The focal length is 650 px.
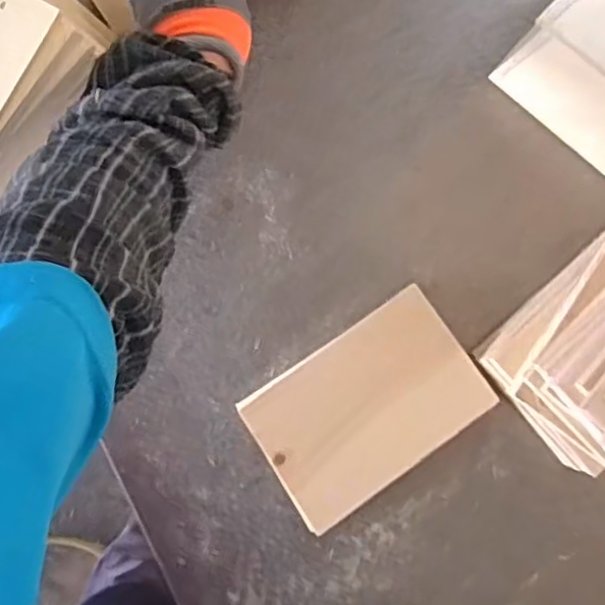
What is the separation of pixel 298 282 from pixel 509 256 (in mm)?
189

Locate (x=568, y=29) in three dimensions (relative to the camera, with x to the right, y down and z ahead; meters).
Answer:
(0.192, -0.202, 0.465)

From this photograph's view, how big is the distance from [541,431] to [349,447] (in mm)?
160

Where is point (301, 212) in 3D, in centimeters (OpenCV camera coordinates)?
(-0.3, -8.7, 59.2)

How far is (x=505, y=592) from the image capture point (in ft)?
2.03

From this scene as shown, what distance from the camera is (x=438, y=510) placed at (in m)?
0.61

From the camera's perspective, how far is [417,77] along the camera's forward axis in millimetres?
588

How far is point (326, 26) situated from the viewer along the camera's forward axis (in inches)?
23.15

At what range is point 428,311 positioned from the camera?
0.58m

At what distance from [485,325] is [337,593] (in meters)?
0.25

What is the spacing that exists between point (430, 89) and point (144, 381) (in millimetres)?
369

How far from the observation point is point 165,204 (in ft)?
1.21

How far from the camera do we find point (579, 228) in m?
0.61

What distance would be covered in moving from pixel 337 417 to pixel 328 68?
0.31 meters

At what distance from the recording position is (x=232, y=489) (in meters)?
0.60

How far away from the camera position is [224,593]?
60.3 cm

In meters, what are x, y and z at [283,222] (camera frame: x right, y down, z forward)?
(-0.020, -0.078, 0.590)
